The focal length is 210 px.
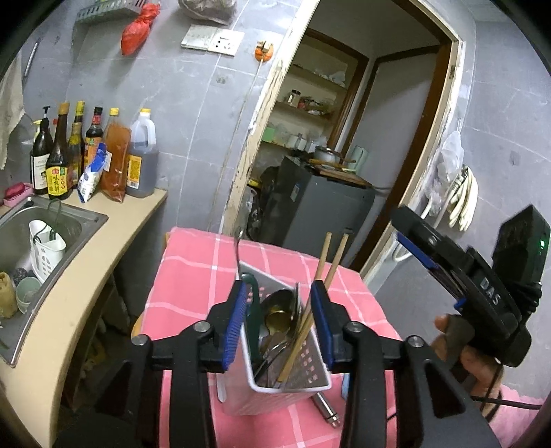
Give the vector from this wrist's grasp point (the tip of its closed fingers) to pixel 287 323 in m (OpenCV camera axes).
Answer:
(0.011, 0.063, 0.081)

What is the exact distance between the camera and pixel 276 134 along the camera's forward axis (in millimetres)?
1770

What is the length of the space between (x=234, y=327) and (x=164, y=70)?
685 millimetres

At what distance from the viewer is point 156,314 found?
24.7 centimetres

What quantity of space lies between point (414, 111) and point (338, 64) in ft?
3.481

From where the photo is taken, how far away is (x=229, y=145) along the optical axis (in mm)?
582

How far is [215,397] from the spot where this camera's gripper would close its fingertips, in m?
0.195

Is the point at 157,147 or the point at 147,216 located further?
the point at 157,147

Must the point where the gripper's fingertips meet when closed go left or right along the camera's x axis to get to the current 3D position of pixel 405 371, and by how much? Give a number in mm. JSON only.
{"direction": "right", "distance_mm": 48}

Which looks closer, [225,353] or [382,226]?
[225,353]

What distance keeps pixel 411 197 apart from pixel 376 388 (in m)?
0.948

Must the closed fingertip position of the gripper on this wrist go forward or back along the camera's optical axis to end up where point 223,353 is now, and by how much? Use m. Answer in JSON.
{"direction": "back", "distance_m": 0.062}

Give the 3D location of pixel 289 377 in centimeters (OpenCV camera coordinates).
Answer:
(1.4, 15.9, 19.3)

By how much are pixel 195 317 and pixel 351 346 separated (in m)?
0.270

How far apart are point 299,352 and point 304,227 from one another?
1027 millimetres

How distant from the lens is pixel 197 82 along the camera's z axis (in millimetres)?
462

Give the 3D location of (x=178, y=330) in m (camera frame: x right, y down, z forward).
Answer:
(-0.136, 0.135, 0.247)

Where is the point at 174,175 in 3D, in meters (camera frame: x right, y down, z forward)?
(-0.322, -0.180, 0.591)

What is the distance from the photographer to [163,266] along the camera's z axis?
32.2 centimetres

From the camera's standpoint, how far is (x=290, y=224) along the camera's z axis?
1181 mm

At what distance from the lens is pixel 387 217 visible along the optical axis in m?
0.906

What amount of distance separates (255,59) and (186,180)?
428 mm

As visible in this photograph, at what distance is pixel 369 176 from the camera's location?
134.3cm

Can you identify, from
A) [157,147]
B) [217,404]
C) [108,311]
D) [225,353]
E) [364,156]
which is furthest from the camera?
[364,156]

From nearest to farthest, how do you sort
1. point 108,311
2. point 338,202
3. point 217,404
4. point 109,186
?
point 217,404 → point 109,186 → point 108,311 → point 338,202

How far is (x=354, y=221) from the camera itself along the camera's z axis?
1.262 meters

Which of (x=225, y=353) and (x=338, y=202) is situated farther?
(x=338, y=202)
